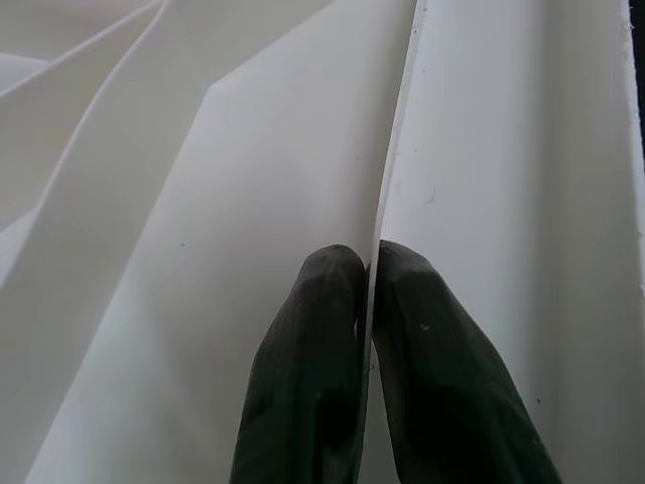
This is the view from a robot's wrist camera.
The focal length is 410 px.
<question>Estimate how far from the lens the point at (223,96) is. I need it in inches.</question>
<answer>It's about 6.8 in away.</answer>
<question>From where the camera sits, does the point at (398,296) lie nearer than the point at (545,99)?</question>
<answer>Yes.</answer>
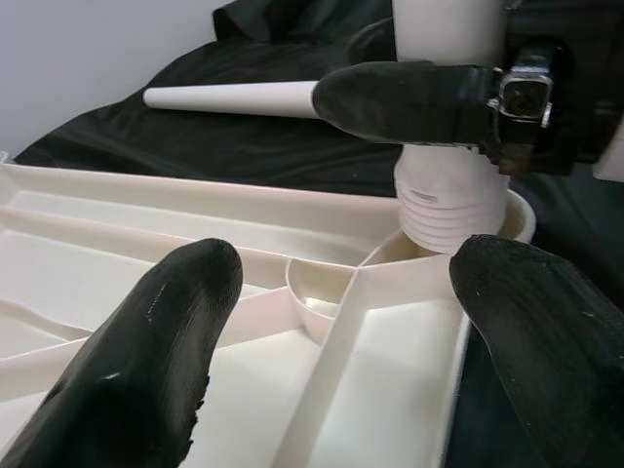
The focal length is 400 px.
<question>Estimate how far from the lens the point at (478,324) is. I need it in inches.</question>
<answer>It's about 3.5 in away.</answer>
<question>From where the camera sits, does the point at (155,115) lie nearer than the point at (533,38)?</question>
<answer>No.</answer>
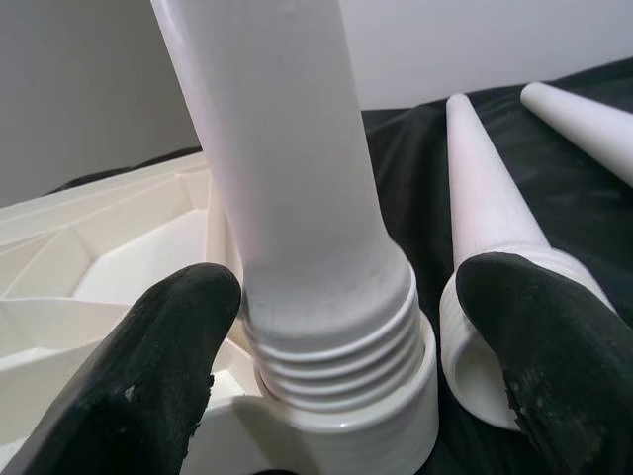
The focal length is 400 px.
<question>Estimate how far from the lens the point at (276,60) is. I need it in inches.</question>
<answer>It's about 2.7 in away.</answer>
